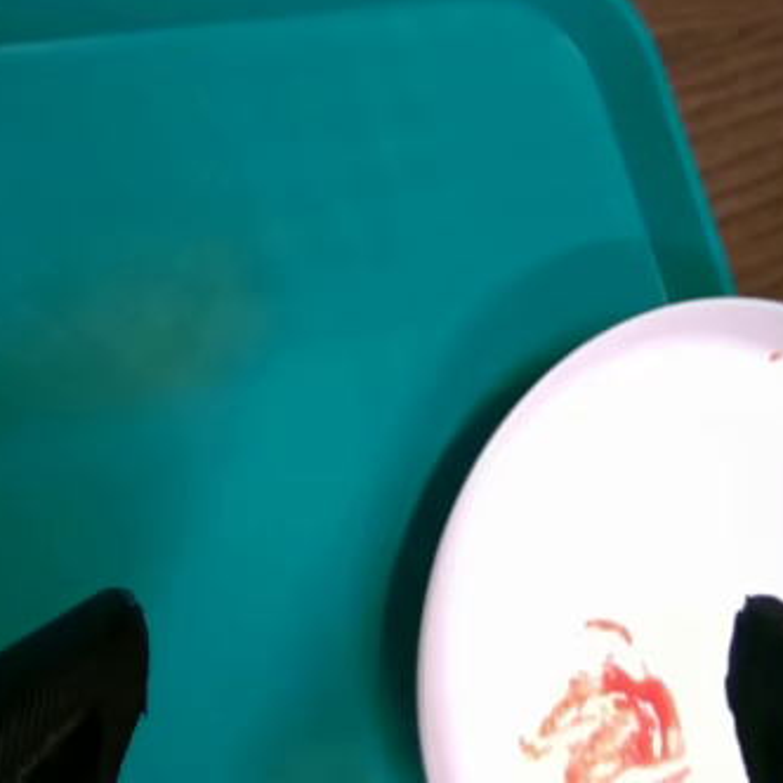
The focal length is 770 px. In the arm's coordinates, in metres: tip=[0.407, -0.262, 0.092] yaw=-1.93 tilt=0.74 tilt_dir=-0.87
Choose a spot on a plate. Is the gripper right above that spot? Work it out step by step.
Plate: pixel (720, 527)
Where the gripper would land: (267, 562)
Gap right in the picture ≈ 0.132 m
Gap up in the picture ≈ 0.008 m
Picture right, in the arm's axes = (cos(yaw), sin(yaw)) = (cos(-1.93), sin(-1.93)) = (-0.352, -0.936)
Picture up, in the arm's axes = (-sin(yaw), cos(yaw)) = (0.936, -0.352)
Move = gap right · picture right + gap up · picture up = 0.132 · (-0.352, -0.936) + 0.008 · (0.936, -0.352) = (-0.039, -0.126) m
Target = tip + move = (0.407, -0.262) + (-0.039, -0.126) = (0.368, -0.388) m
Length of the move = √((-0.039)² + (-0.126)²) = 0.132 m
Lined up (within 0.02 m)? 0.132 ≥ 0.02, so no
